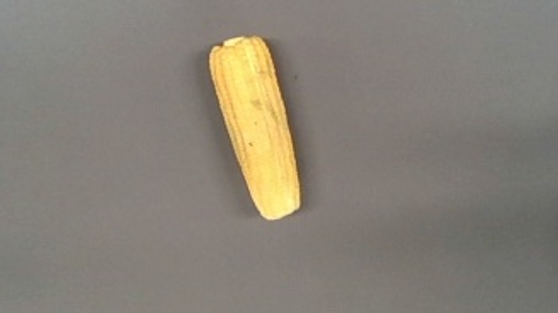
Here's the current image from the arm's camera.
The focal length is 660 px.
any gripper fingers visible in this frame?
No, none visible

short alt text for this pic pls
Yellow corn cob on grey surface

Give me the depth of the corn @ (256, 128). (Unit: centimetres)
Roughly 53.5 centimetres

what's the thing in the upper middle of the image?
It looks like a yellow corn cob, possibly a toy one.

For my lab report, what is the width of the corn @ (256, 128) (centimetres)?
Roughly 5.0 centimetres

